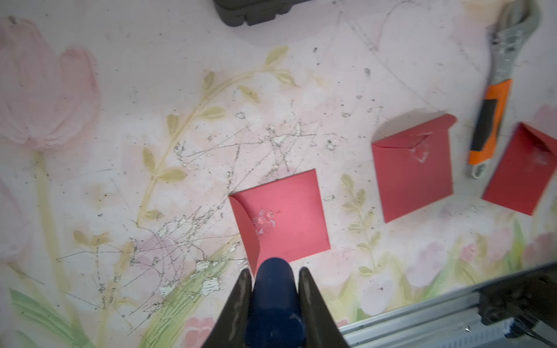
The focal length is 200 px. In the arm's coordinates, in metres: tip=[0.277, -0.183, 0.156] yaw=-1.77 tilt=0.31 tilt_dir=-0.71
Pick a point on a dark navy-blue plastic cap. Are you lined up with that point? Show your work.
Dark navy-blue plastic cap: at (273, 301)
Going straight down, the gripper lands at: (274, 279)
Error right in the image ≈ -0.003 m
Error up in the image ≈ 0.006 m (measured parallel to the ground, though from here the point appears below the landing spot)
Image right, in the arm's axes = (cos(yaw), sin(yaw)) = (cos(-1.77), sin(-1.77)) = (-0.198, -0.980)
Image up, in the arm's axes = (-sin(yaw), cos(yaw)) = (0.980, -0.198)
Move = error right × image right + error up × image up = -0.003 × (-0.198, -0.980) + 0.006 × (0.980, -0.198) = (0.006, 0.002) m
New position = tip + move = (0.277, -0.183) + (0.006, 0.002) = (0.283, -0.181) m
Length of the move = √(0.006² + 0.002²) = 0.006 m
Lined up (within 0.02 m)? 0.006 < 0.02, so yes
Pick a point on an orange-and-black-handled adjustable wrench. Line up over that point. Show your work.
Orange-and-black-handled adjustable wrench: at (488, 126)
Going straight down, the gripper lands at: (274, 279)
Error right in the image ≈ 0.296 m
Error up in the image ≈ 0.069 m
Image right, in the arm's axes = (cos(yaw), sin(yaw)) = (cos(-1.77), sin(-1.77)) = (-0.198, -0.980)
Image up, in the arm's axes = (-sin(yaw), cos(yaw)) = (0.980, -0.198)
Move = error right × image right + error up × image up = 0.296 × (-0.198, -0.980) + 0.069 × (0.980, -0.198) = (0.009, -0.304) m
New position = tip + move = (0.277, -0.183) + (0.009, -0.304) = (0.286, -0.487) m
Length of the move = √(0.009² + (-0.304)²) = 0.304 m
Lined up before the move (within 0.02 m)? 0.304 ≥ 0.02, so no
